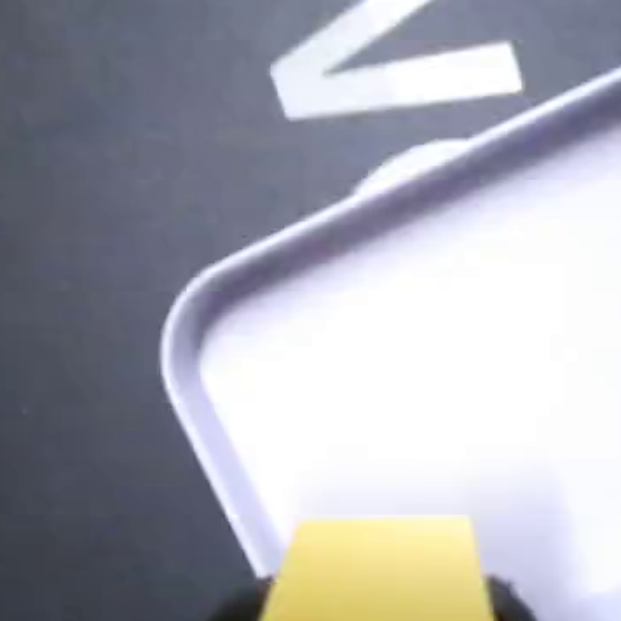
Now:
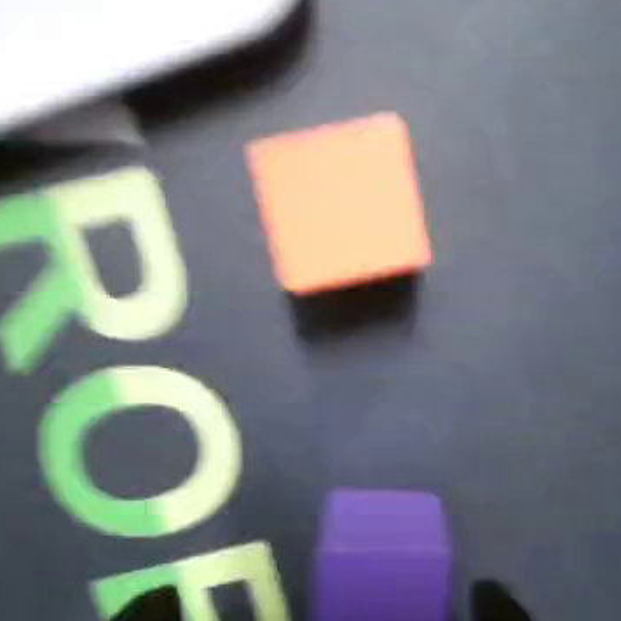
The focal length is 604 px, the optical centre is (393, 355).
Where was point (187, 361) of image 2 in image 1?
out of view
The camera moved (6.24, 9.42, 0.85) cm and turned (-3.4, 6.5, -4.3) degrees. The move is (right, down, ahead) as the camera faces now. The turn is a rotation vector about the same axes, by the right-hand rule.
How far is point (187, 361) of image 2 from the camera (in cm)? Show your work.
In image 1: out of view, so can't triangulate
Estimated depth ≈ 12.8 cm
